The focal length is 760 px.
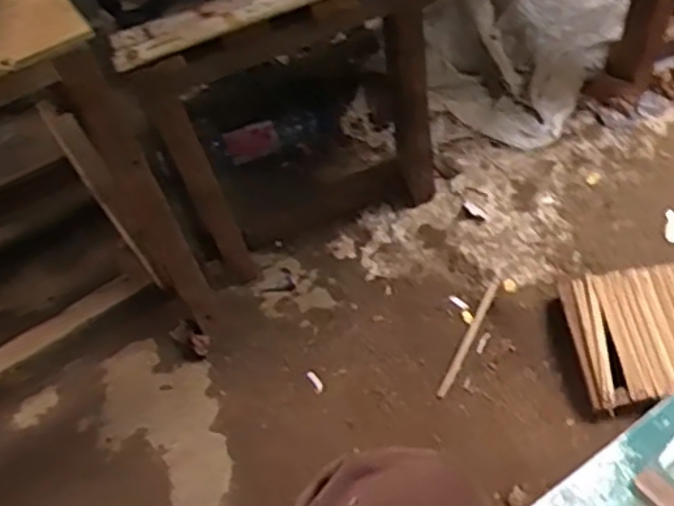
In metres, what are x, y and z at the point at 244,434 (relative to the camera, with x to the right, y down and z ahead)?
(-0.125, 0.248, 1.054)

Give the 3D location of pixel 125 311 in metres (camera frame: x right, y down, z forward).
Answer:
(-0.289, 0.080, 1.079)

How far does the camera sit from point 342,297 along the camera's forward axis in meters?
1.18

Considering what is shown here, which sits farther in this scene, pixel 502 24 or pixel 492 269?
pixel 502 24

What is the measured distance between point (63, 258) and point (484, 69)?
31.94 inches

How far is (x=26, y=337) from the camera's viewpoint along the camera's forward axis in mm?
1039

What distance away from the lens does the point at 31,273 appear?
128.6cm

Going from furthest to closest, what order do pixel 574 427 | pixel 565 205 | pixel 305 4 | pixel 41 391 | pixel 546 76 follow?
pixel 546 76 > pixel 565 205 > pixel 41 391 > pixel 574 427 > pixel 305 4

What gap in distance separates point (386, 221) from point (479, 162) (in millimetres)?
209

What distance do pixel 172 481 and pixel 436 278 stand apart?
48.6 centimetres

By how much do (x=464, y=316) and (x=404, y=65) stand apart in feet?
1.23

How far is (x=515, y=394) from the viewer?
1.05m

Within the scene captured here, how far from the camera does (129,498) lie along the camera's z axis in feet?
3.34

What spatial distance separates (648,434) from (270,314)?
2.165 ft

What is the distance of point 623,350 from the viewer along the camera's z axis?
3.353 ft

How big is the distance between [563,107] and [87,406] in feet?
3.04

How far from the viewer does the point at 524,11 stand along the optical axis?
1445 mm

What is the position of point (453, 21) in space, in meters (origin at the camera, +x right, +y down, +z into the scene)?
(0.225, -0.446, 1.464)

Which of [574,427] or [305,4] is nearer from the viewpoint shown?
[305,4]

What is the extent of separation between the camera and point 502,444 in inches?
39.48

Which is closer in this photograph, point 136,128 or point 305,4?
point 305,4

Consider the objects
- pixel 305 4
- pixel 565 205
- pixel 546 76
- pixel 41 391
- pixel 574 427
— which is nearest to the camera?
pixel 305 4

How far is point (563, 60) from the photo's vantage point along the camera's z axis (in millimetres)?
1383
